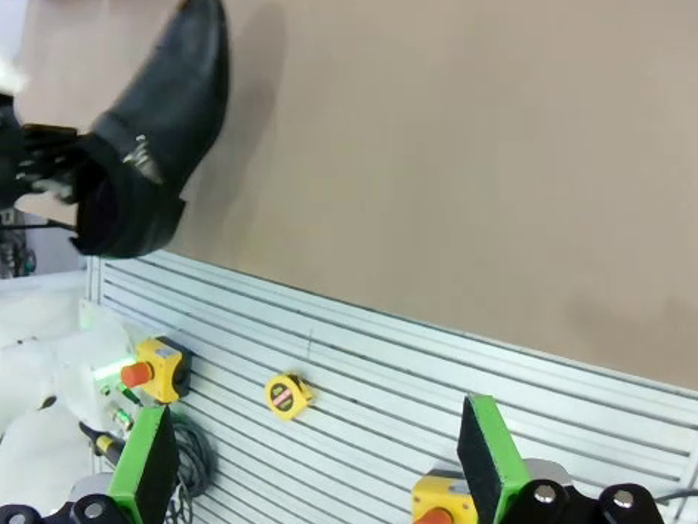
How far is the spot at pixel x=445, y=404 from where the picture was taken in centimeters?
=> Roughly 59.2cm
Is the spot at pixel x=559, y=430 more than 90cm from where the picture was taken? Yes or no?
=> No
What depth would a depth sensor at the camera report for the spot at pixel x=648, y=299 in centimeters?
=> Roughly 35.2cm
